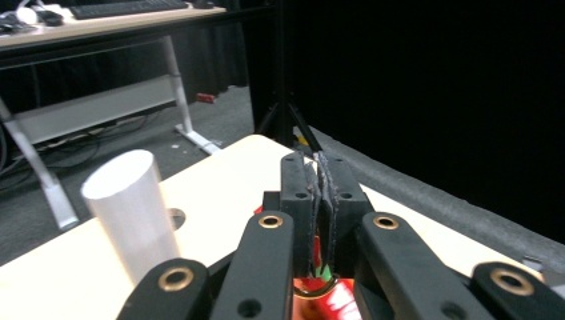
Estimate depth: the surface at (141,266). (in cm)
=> about 9.2cm
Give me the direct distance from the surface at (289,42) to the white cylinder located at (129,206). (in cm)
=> about 117.2cm
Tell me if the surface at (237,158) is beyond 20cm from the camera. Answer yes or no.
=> yes
